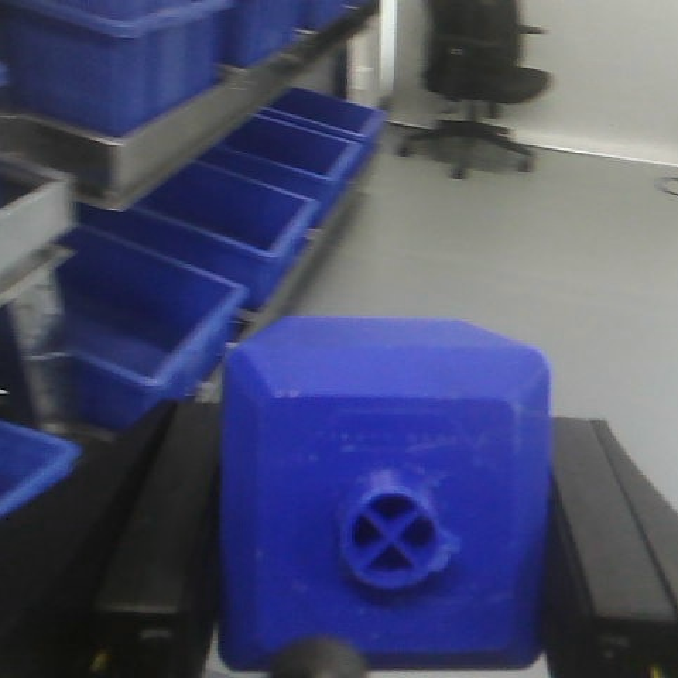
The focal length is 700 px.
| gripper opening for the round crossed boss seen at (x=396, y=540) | 0.5 inches. |
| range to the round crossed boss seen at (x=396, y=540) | 3.4 inches. |
